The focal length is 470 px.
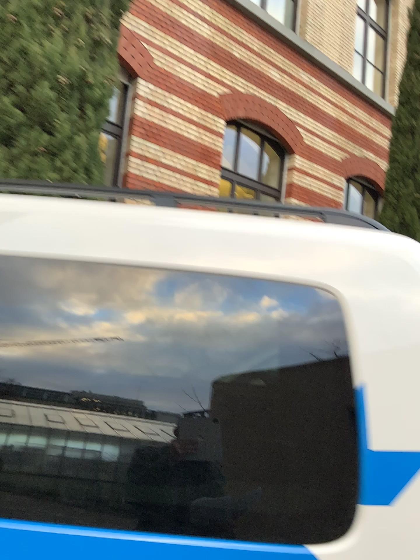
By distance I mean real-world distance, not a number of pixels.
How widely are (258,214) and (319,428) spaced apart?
537mm

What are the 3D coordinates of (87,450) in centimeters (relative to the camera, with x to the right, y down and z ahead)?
(-24, 35, 92)

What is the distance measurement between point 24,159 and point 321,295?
3022mm

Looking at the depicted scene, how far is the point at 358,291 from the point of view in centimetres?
103

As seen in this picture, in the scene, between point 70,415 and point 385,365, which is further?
point 385,365

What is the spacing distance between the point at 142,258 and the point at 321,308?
0.42 m

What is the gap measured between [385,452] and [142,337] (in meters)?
0.54

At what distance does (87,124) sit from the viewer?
3629mm

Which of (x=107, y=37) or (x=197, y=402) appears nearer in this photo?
(x=197, y=402)

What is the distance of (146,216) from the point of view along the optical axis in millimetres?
1120

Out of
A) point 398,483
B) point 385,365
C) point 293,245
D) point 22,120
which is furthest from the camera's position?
point 22,120

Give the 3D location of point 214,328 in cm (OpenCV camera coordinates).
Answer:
(1, 12, 100)

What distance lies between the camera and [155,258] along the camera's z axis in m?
1.06

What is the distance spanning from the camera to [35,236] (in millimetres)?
1094

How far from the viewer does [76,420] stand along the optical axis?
917 mm

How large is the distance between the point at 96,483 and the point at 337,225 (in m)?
0.78

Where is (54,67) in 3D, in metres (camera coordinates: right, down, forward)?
(-1.17, -1.55, 3.51)

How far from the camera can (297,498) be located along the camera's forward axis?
0.91 meters

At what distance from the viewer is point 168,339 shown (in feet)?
3.20

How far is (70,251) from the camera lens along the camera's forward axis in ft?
3.49

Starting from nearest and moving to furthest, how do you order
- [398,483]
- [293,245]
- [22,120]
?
[398,483] < [293,245] < [22,120]

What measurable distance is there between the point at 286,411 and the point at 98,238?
0.57m
